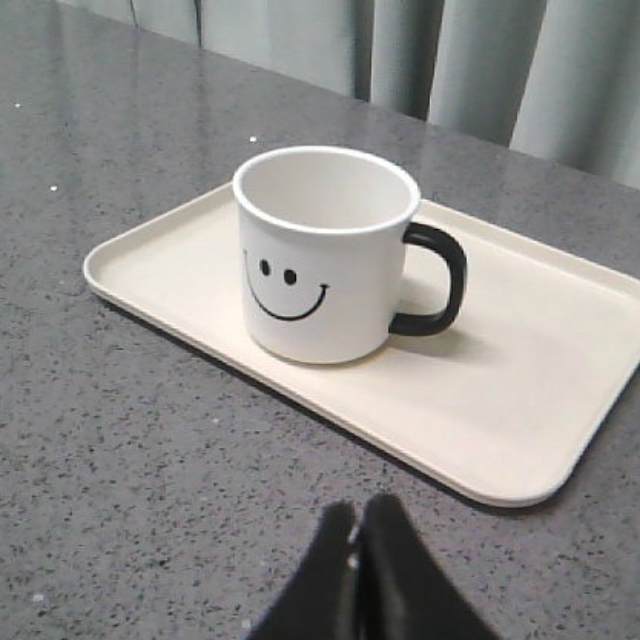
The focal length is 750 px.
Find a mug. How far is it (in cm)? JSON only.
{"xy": [324, 211], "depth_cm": 42.9}
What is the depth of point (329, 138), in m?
0.645
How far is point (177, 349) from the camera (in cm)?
41.2
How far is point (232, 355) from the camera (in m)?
0.390
